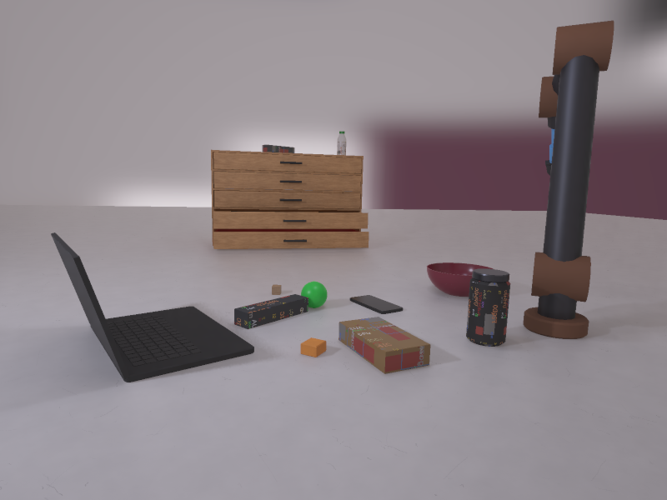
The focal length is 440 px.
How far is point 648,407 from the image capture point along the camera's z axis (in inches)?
24.79

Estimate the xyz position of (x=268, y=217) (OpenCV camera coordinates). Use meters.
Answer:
(-0.296, -0.151, 1.996)

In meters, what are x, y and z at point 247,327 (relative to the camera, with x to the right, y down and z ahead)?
(-0.183, 0.165, 0.923)

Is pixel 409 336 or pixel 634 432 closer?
pixel 634 432

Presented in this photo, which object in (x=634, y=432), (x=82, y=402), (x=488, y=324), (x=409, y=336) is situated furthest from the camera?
(x=488, y=324)

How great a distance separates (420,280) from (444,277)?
242 millimetres

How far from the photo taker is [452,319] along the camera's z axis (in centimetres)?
102.7

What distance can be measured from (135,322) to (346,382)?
0.497 meters

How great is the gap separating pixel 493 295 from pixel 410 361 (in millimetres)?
225

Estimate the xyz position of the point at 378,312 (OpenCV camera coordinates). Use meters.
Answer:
(0.109, 0.154, 1.066)

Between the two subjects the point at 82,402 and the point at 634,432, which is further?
the point at 82,402

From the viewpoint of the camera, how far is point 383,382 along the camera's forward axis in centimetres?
69.2

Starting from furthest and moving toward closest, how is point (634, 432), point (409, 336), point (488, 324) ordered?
1. point (488, 324)
2. point (409, 336)
3. point (634, 432)

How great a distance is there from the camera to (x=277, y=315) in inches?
38.71

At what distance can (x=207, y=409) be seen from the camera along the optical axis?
1.953 ft

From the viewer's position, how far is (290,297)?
1.046 meters

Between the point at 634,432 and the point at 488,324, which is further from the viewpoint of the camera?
the point at 488,324

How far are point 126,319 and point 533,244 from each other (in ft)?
7.203

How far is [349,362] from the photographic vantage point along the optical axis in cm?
76.7

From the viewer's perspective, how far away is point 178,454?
0.496 meters

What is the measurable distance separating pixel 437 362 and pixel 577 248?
0.412 m

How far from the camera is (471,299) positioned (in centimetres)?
86.9

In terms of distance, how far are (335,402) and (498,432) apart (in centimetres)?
22.0
